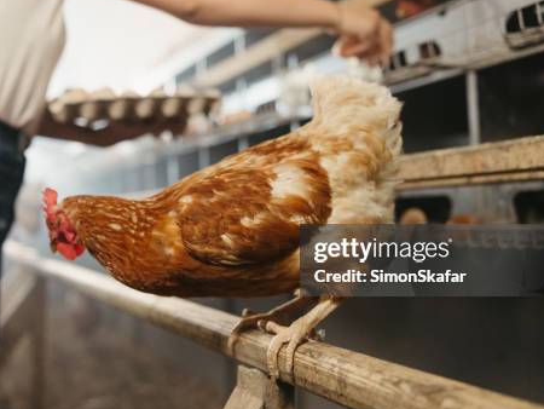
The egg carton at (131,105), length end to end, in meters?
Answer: 0.253 meters.
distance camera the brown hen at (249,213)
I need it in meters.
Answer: 0.684 meters.
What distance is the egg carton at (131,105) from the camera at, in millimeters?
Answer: 904 millimeters.
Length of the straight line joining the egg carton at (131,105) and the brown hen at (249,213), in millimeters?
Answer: 316 millimeters.
